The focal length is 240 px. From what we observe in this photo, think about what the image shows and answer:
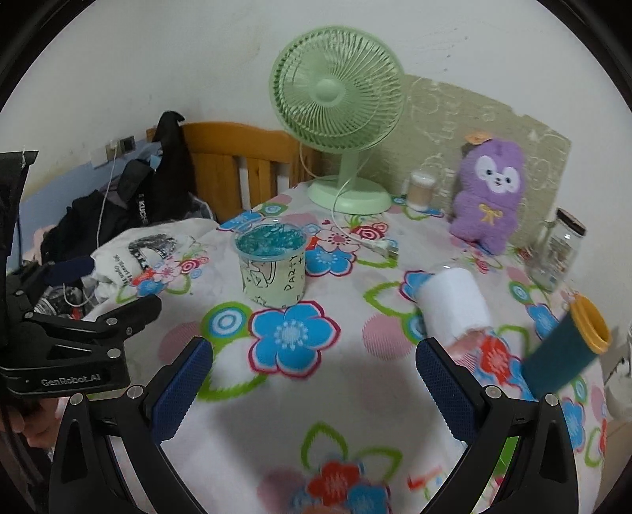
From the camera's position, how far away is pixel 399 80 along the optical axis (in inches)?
9.75

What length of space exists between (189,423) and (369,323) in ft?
0.642

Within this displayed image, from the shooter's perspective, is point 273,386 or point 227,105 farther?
point 227,105

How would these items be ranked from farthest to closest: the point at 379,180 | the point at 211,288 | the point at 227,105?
the point at 227,105
the point at 379,180
the point at 211,288

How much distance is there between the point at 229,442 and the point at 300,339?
0.117 meters

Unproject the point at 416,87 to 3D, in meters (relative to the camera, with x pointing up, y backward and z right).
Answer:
(0.378, -0.365, 0.211)

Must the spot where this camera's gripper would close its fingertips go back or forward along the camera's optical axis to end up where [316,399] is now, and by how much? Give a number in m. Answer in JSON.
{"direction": "forward", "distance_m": 0.049}

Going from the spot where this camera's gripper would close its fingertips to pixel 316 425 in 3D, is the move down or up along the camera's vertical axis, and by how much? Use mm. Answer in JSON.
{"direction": "down", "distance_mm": 83}

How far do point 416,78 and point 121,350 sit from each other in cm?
59.4

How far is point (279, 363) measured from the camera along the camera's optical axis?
8.01 inches

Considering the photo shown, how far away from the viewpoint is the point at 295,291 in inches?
9.58

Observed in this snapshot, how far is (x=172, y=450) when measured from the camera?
0.126 meters

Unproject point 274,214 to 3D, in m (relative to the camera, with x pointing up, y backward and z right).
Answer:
(0.095, -0.409, -0.069)

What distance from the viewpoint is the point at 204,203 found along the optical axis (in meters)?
0.854

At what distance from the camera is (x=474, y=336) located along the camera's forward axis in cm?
18.9

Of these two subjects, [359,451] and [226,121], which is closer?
[359,451]

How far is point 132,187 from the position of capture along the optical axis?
0.647 m

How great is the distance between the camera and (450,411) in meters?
0.071

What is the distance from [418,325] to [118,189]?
1.079 meters

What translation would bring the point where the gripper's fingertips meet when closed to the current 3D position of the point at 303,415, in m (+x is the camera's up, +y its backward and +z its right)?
(-0.077, -0.038, -0.010)

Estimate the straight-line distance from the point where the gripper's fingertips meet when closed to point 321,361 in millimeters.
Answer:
90

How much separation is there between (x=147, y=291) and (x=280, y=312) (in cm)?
17.5

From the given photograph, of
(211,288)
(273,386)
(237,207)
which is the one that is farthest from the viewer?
(237,207)

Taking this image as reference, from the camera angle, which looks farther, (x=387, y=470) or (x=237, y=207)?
(x=237, y=207)

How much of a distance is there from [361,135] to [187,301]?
0.333 m

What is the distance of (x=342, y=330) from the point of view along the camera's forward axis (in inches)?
9.23

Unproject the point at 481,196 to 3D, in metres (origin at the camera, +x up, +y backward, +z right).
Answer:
(0.130, -0.341, 0.294)
